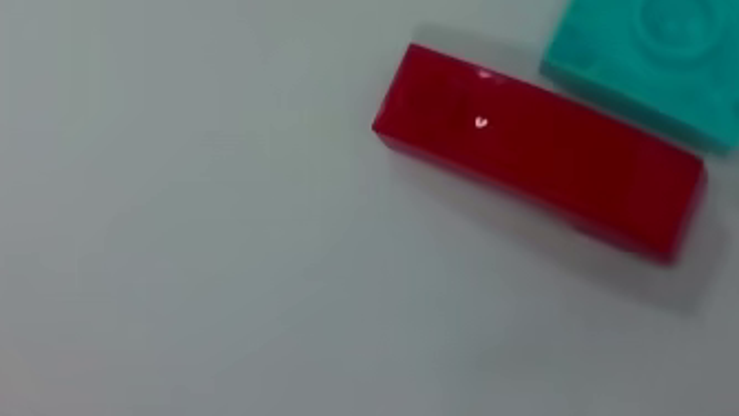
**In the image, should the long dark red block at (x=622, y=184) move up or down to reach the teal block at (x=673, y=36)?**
Up

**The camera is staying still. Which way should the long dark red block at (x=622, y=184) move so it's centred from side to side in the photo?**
Left

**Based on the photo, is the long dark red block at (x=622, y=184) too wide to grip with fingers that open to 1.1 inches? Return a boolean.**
False

